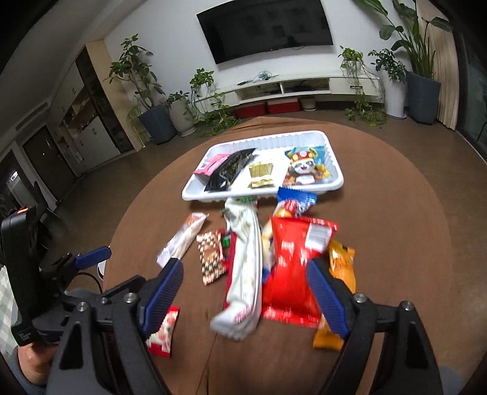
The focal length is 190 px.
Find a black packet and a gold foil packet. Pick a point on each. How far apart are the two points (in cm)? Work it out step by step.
Black packet: pixel (227, 172), depth ≈ 34.3 cm
Gold foil packet: pixel (261, 170), depth ≈ 32.6 cm
Gap in the image plane ≈ 6.2 cm
Depth gap = 34.3 - 32.6 = 1.7 cm
Total distance = √(gap in the image plane² + depth gap²) = √(6.2² + 1.7²) = 6.4 cm
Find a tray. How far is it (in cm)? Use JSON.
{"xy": [271, 147], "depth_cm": 39.7}
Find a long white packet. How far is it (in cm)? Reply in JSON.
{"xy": [180, 243], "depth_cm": 27.8}
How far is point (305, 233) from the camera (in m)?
0.180
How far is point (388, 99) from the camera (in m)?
1.207
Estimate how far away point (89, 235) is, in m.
1.375
